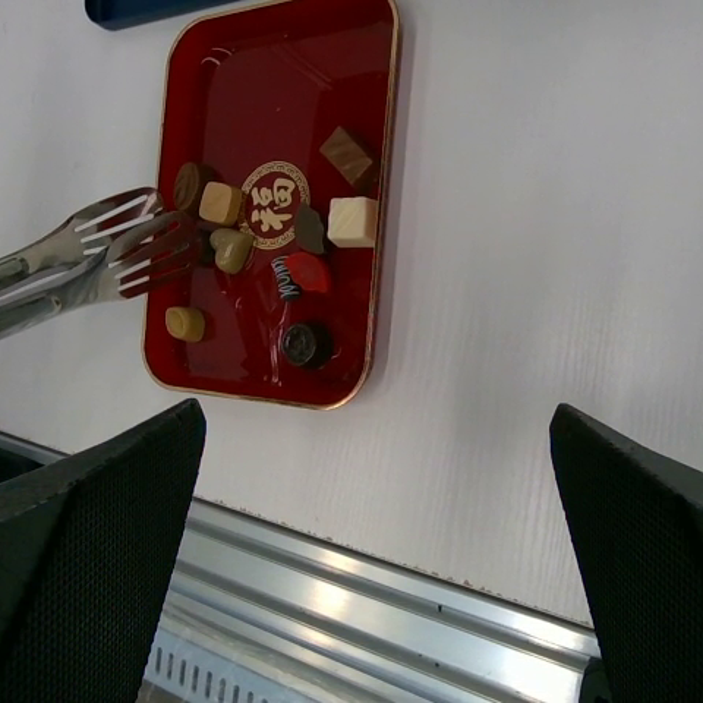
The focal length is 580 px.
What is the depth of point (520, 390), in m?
0.290
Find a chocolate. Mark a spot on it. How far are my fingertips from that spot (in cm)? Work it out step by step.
Where the fingertips would meet: pixel (375, 420), depth ≈ 14.9 cm
Chocolate: pixel (352, 220), depth ≈ 31.6 cm
Forward = object depth - fingertip depth = 31.6 - 14.9 = 16.7 cm
Right of the fingertips ≈ -1.6 cm
Down from the fingertips ≈ -9.0 cm
Straight-line distance = √(forward² + right² + down²) = √(16.7² + (-1.6)² + (-9.0)²) = 19.0 cm
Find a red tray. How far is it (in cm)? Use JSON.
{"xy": [283, 88], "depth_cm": 35.9}
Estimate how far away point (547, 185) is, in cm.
28.8
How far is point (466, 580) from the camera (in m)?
0.298
